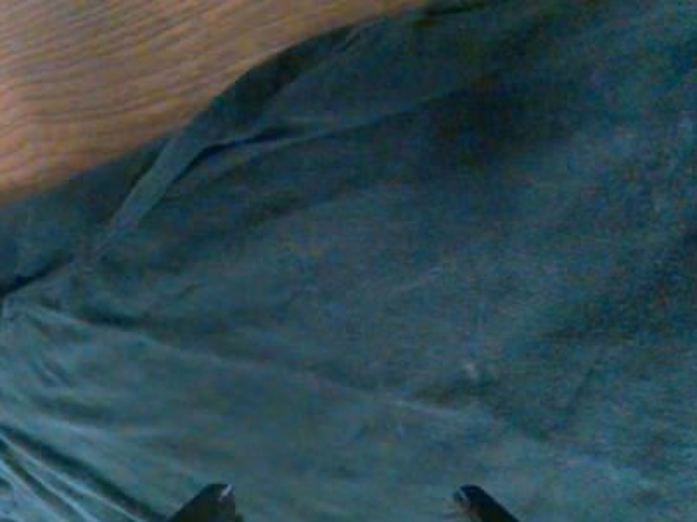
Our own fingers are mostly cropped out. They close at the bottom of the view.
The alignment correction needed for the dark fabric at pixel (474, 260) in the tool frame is 3.6 centimeters to the right and 1.9 centimeters up.
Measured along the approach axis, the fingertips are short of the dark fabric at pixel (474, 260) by 7.4 centimeters.
